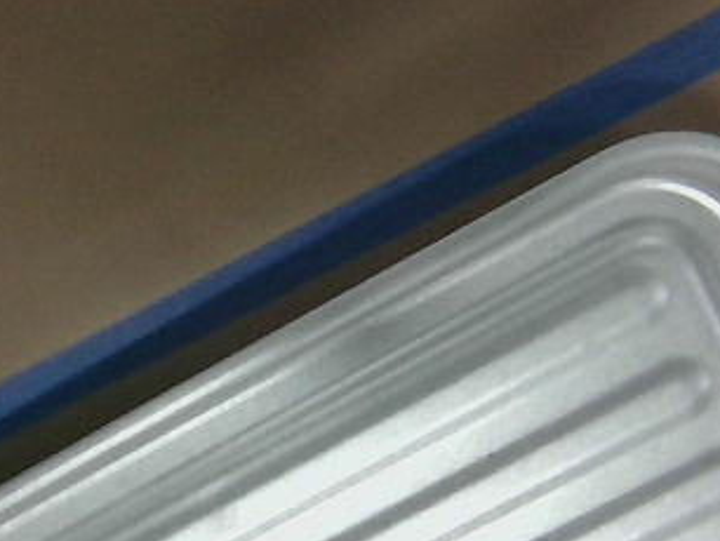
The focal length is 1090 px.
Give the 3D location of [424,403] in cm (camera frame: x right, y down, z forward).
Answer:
(1.2, 2.6, 20.8)

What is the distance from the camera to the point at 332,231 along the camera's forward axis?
206 millimetres

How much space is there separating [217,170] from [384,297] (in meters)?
0.039

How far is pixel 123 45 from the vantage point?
201 mm

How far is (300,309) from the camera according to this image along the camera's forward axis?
20.8cm

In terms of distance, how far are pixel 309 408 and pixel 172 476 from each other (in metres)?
0.030

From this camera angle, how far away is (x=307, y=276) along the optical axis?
207 millimetres

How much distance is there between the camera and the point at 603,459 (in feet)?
0.690

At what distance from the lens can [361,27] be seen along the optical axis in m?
0.201

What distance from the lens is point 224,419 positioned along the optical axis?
0.682 feet

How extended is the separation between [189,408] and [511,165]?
0.076 metres

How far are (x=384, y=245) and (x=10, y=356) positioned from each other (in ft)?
0.247

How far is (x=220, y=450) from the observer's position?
209mm

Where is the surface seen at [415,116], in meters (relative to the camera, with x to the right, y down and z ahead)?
(0.010, -0.028, 0.203)

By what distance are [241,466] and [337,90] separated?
0.243 ft

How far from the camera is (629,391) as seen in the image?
20.9 centimetres

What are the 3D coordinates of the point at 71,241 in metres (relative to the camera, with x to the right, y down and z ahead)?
(-0.055, -0.006, 0.205)

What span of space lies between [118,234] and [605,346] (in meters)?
0.095
